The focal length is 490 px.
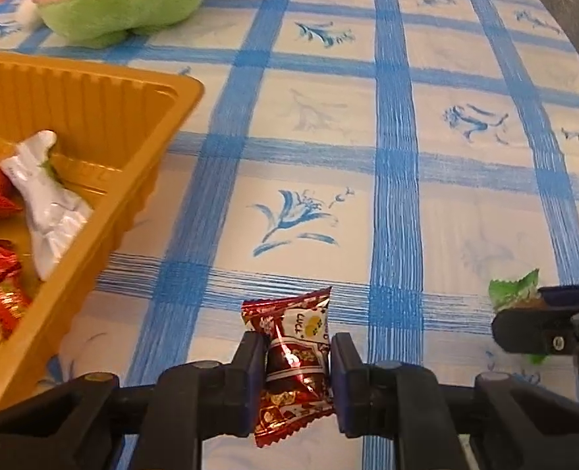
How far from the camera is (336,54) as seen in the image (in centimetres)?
39.9

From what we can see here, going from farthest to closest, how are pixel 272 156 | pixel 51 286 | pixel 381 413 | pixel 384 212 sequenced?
pixel 272 156
pixel 384 212
pixel 51 286
pixel 381 413

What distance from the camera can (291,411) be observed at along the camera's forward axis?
0.14 m

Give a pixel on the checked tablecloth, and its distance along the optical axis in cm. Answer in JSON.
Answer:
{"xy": [444, 149], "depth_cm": 32.7}

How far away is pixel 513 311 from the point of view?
18.6cm

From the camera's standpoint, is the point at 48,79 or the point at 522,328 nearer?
the point at 522,328

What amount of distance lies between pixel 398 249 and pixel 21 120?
27.4cm

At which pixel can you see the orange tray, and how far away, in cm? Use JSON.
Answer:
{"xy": [62, 83], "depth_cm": 28.4}

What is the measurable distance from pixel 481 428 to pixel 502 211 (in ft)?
0.78

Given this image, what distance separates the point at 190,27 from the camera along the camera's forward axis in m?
0.43

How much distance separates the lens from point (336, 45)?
16.12 inches

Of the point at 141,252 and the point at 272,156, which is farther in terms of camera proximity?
the point at 272,156

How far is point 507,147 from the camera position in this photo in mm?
331

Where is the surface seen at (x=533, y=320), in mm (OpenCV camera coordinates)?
(96, 34, 176)

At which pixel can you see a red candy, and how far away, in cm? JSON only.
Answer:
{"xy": [293, 366], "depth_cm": 14.7}

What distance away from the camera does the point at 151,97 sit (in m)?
0.28

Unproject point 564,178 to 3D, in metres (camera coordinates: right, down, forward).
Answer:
(0.198, -0.040, 0.314)

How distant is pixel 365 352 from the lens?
236 millimetres

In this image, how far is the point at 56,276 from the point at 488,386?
165mm

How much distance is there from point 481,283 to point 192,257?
162 millimetres
